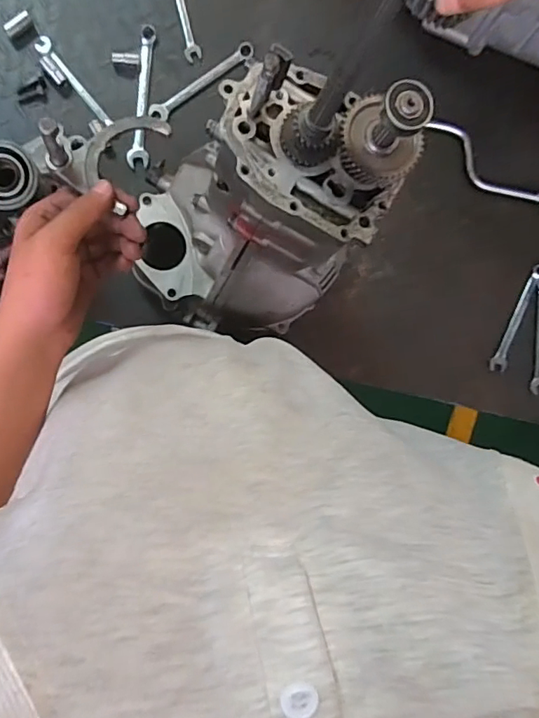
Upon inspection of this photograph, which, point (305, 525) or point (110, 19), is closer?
point (305, 525)

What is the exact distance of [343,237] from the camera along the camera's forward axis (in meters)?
0.486

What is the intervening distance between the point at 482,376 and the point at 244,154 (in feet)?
1.974

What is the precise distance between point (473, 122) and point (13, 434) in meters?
0.856

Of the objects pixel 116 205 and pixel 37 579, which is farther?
pixel 116 205

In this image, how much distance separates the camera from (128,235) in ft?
1.163

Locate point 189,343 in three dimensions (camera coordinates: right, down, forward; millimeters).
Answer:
(-68, -11, 412)

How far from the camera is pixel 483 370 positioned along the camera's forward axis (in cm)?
88.2

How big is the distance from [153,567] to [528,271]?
2.833ft

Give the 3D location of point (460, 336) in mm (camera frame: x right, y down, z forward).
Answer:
(314, -33, 876)

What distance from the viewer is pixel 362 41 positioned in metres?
0.790

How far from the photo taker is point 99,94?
72.2 cm

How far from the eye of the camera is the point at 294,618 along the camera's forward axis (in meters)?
0.175

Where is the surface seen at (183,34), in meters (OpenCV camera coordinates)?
(-0.129, -0.464, 0.742)

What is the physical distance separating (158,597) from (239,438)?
108mm

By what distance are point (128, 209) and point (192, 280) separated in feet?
0.980

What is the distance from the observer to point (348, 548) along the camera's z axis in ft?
0.672

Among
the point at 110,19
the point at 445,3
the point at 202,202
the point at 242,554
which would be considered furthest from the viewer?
the point at 110,19

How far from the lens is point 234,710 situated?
0.150 m

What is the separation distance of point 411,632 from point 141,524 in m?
0.113

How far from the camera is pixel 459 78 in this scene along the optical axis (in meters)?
0.836

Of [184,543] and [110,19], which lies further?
[110,19]

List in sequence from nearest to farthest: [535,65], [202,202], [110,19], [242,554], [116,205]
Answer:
1. [242,554]
2. [116,205]
3. [202,202]
4. [110,19]
5. [535,65]
